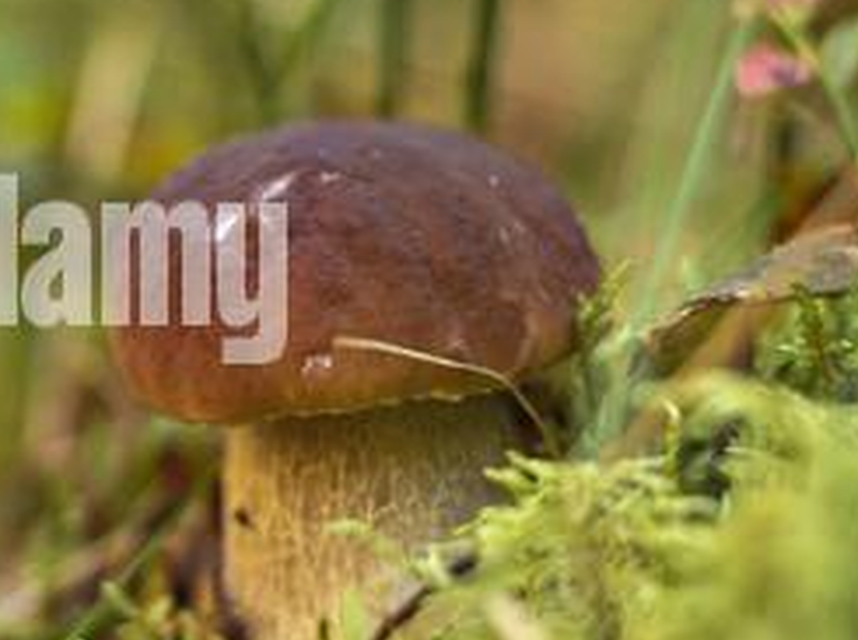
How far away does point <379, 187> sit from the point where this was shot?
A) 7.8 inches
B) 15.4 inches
B) 15.4 inches
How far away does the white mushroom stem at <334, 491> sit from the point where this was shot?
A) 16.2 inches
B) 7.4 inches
A) 16.2 inches
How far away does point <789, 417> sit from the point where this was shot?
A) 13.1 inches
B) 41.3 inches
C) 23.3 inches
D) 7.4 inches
A) 13.1 inches
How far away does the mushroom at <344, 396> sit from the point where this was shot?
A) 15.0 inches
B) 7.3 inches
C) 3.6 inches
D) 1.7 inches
A) 15.0 inches
